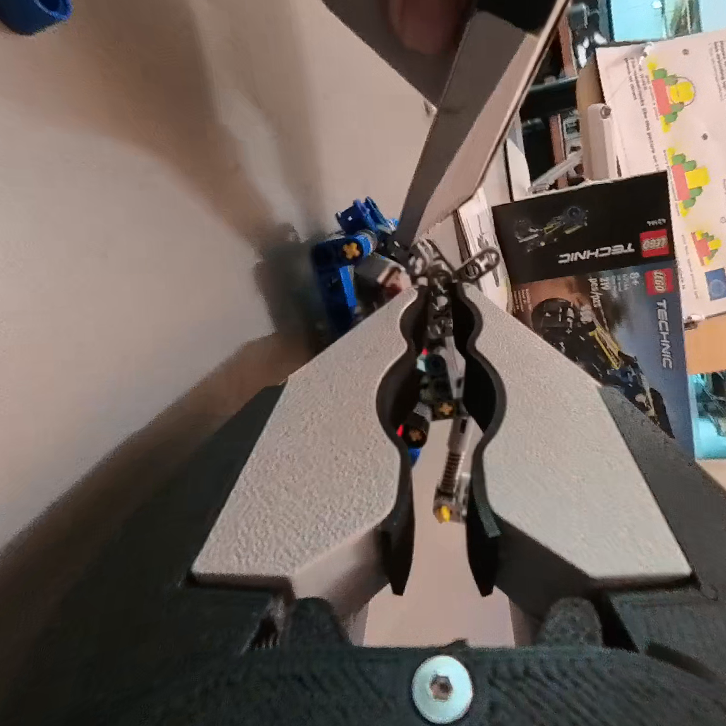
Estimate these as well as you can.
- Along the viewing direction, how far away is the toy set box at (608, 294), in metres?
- 0.387 metres.
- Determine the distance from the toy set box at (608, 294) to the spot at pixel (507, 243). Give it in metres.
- 0.094 metres.
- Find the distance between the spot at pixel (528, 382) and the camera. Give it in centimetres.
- 9.2 centimetres.
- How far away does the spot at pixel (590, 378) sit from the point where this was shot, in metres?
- 0.091 metres.
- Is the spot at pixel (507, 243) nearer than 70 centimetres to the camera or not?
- Yes.
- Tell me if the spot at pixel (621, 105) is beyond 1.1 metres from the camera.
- No.
